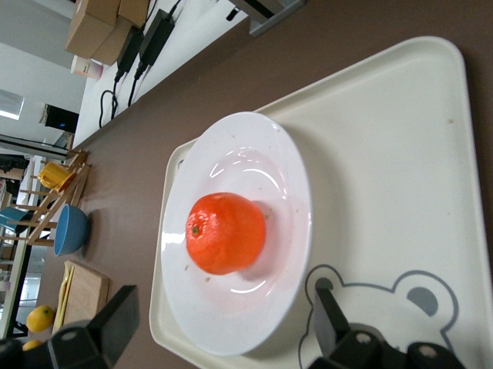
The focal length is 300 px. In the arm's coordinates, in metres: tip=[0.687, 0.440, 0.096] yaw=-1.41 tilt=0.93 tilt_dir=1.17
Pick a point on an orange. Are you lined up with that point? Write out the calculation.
Orange: at (225, 231)
Where the gripper would land, going straight down: (326, 290)
Offset right in the image ≈ -0.053 m
Offset up in the image ≈ 0.047 m
Image right, in the arm's axes = (cos(yaw), sin(yaw)) = (cos(-1.41), sin(-1.41)) = (0.160, -0.987)
Image up, in the arm's axes = (-sin(yaw), cos(yaw)) = (0.987, 0.160)
Move = offset right * image right + offset up * image up = -0.053 * (0.160, -0.987) + 0.047 * (0.987, 0.160) = (0.038, 0.060) m
New position = tip + move = (0.687, 0.440) + (0.038, 0.060) = (0.725, 0.500) m
Length of the move = sqrt(0.038^2 + 0.060^2) = 0.071 m
Lined up (within 0.02 m)? 0.071 >= 0.02, so no
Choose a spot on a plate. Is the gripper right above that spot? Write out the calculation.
Plate: at (245, 155)
Where the gripper would land, going straight down: (326, 290)
Offset right in the image ≈ -0.074 m
Offset up in the image ≈ 0.132 m
Image right, in the arm's axes = (cos(yaw), sin(yaw)) = (cos(-1.41), sin(-1.41)) = (0.160, -0.987)
Image up, in the arm's axes = (-sin(yaw), cos(yaw)) = (0.987, 0.160)
Move = offset right * image right + offset up * image up = -0.074 * (0.160, -0.987) + 0.132 * (0.987, 0.160) = (0.118, 0.094) m
New position = tip + move = (0.687, 0.440) + (0.118, 0.094) = (0.805, 0.534) m
Length of the move = sqrt(0.118^2 + 0.094^2) = 0.151 m
Lined up (within 0.02 m)? 0.151 >= 0.02, so no
